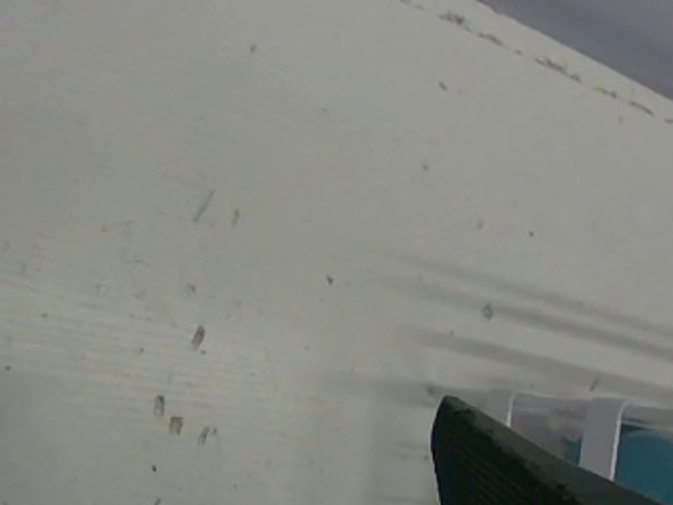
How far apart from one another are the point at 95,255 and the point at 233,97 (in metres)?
0.095

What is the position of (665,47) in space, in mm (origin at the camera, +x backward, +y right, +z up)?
(-488, 188, 117)

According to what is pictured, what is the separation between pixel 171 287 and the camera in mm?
318

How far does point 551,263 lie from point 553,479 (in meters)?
0.351

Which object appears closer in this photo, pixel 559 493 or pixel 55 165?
pixel 559 493

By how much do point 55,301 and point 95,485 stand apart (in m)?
0.074

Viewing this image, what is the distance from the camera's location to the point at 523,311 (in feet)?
1.410

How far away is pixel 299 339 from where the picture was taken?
0.351 m

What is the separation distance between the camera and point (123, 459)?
0.980 feet

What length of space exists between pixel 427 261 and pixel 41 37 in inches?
8.13

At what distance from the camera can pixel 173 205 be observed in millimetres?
323

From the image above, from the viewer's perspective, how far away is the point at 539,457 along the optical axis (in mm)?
115

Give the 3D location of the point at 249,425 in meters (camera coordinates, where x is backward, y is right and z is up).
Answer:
(-0.332, -0.038, -0.075)

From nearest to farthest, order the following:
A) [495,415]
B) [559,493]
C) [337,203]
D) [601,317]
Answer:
1. [559,493]
2. [337,203]
3. [495,415]
4. [601,317]

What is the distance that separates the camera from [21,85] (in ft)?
0.960

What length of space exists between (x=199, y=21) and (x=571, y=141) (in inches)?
9.02

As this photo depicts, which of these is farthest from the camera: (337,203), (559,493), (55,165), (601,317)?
(601,317)

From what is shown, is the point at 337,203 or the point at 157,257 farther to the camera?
the point at 337,203

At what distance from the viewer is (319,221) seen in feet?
1.192

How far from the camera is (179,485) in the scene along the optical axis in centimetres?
31.1

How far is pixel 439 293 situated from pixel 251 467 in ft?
0.433

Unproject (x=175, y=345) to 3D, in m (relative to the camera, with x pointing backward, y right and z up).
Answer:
(-0.317, -0.067, -0.038)

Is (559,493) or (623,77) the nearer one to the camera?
(559,493)
